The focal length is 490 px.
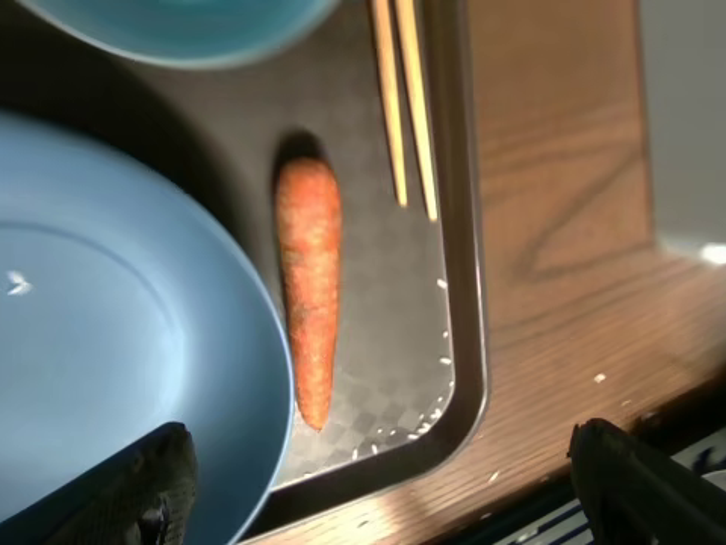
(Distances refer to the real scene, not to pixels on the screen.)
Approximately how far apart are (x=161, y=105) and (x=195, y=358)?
0.350ft

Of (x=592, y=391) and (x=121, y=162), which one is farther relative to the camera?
(x=592, y=391)

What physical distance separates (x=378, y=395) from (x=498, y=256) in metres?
0.098

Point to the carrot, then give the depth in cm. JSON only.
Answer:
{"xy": [309, 288], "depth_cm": 21.4}

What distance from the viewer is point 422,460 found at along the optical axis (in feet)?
0.880

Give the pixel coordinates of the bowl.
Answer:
(180, 18)

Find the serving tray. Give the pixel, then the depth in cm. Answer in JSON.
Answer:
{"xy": [400, 364], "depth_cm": 25.9}

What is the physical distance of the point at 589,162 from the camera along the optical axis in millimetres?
261

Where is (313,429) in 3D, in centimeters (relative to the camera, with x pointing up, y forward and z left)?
(-8.0, 25.3, 2.5)

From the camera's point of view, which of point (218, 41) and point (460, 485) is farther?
point (460, 485)

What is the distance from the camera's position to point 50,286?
0.643 ft

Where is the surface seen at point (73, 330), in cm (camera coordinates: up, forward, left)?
(-2.4, 20.3, 11.8)

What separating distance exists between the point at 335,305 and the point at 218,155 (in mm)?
82

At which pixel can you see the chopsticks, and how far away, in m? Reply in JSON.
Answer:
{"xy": [416, 94], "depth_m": 0.217}

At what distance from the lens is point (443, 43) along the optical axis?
0.707 feet

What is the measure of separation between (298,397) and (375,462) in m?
0.065

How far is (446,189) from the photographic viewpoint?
23.6cm

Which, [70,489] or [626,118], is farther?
[626,118]

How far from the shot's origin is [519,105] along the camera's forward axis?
0.783 feet

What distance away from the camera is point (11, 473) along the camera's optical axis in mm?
212

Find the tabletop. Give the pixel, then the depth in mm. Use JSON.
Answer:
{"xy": [557, 180], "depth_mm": 259}

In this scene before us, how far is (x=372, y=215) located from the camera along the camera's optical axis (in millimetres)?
230

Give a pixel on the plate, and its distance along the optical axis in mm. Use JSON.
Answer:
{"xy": [44, 333], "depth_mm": 200}
